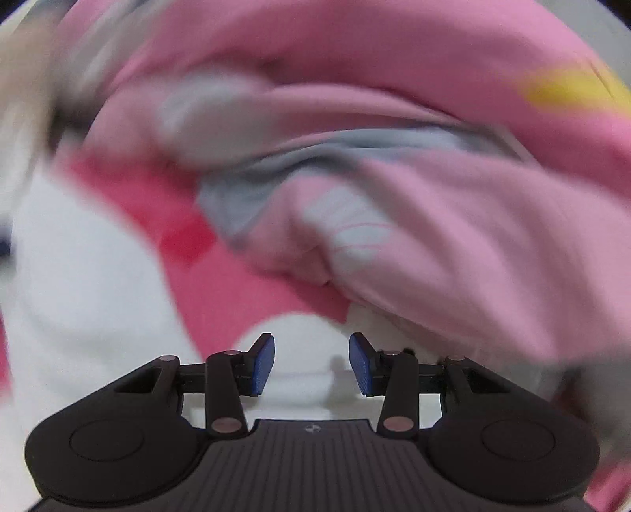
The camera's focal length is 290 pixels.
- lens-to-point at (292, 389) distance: 7 inches
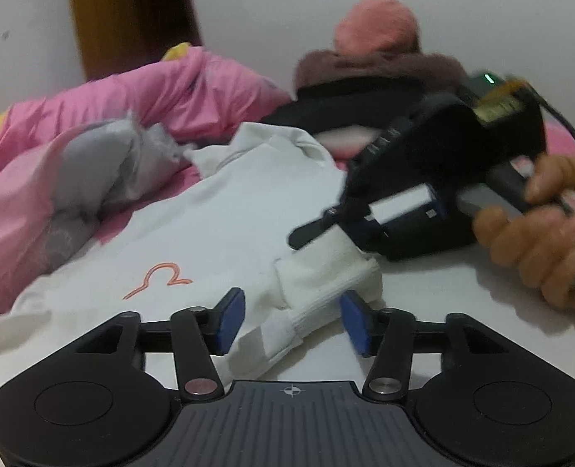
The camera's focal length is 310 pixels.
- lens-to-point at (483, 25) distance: 34 inches
